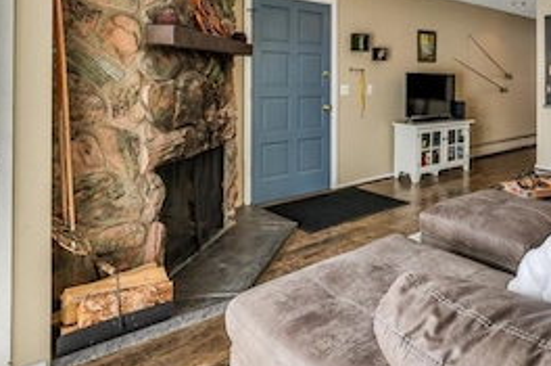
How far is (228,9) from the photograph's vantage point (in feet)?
12.0

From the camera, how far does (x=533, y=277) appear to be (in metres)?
0.88

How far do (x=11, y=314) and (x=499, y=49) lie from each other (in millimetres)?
6220

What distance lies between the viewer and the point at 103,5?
2.46m

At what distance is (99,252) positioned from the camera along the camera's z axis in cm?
271

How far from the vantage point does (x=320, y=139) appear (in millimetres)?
4723

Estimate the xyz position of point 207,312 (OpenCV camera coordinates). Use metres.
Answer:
(-0.27, 0.60, 2.64)

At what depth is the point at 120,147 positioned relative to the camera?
8.74ft

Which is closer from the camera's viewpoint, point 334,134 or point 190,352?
point 190,352

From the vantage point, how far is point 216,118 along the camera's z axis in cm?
357

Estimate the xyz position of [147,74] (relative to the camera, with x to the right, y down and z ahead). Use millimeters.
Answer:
(-640, -620, 2645)

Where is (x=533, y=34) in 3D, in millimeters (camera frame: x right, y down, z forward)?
(4245, -2402, 6343)

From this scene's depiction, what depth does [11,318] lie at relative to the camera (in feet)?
7.27

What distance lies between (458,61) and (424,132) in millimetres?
1481

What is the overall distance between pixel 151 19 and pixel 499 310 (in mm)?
2381

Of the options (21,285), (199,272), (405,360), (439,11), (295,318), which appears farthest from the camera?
(439,11)

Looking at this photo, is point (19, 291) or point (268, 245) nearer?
point (19, 291)

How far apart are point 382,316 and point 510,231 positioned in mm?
1426

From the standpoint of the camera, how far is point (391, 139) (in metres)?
5.19

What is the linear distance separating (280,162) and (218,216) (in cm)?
95

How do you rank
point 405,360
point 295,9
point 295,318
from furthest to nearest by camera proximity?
point 295,9 → point 295,318 → point 405,360

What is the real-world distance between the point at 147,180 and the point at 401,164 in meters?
3.14

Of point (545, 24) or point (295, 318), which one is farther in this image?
point (545, 24)
